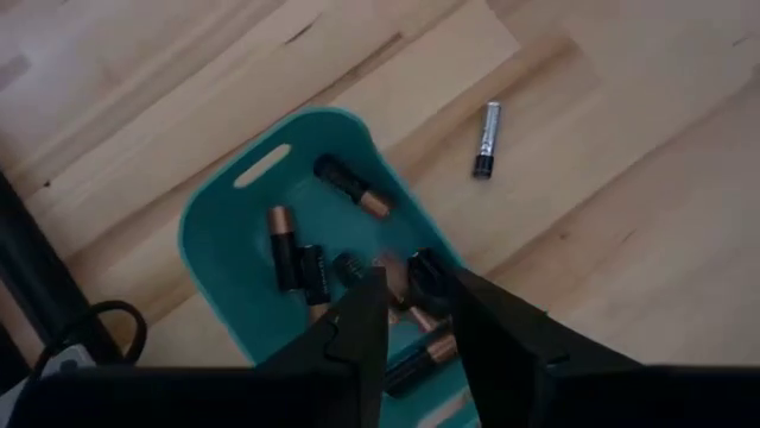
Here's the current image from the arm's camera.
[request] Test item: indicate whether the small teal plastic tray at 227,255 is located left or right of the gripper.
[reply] left
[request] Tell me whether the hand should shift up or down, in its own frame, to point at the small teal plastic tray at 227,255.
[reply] down
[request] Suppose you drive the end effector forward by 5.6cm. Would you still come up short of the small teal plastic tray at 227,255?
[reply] yes
